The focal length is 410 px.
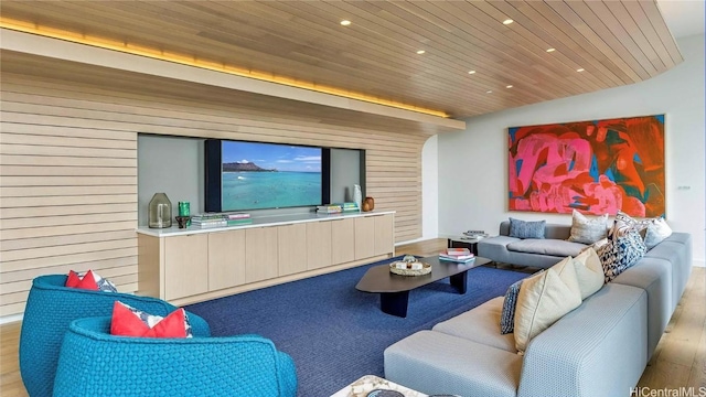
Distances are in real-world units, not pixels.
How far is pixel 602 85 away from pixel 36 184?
672 centimetres

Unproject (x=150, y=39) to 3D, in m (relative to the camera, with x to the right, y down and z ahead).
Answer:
(-1.64, -1.29, 3.31)

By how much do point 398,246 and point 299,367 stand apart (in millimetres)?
5020

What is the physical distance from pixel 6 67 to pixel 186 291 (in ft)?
7.95

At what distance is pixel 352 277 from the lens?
5270 millimetres

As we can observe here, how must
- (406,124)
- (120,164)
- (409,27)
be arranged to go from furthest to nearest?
(406,124) → (120,164) → (409,27)

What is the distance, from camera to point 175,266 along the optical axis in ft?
13.3

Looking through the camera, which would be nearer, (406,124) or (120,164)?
(120,164)

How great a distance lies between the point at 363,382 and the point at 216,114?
4.10 m

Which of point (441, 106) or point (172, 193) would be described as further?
point (441, 106)

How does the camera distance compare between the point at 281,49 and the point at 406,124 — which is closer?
the point at 281,49

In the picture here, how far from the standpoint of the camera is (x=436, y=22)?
3209mm

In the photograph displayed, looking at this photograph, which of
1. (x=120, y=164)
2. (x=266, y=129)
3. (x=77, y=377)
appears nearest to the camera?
(x=77, y=377)

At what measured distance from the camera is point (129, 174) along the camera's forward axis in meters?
4.25

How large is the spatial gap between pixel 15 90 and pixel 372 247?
452 cm

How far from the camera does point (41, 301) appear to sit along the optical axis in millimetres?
1984

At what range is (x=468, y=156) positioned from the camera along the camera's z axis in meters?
8.23

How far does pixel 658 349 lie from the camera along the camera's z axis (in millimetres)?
2971

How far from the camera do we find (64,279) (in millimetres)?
2311

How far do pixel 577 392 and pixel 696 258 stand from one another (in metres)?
5.79

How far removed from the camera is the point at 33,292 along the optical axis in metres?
2.06

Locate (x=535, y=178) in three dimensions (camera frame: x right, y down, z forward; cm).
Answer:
(324, -36, 726)

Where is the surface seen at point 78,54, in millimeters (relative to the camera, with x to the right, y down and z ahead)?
(-2062, -1083, 3074)
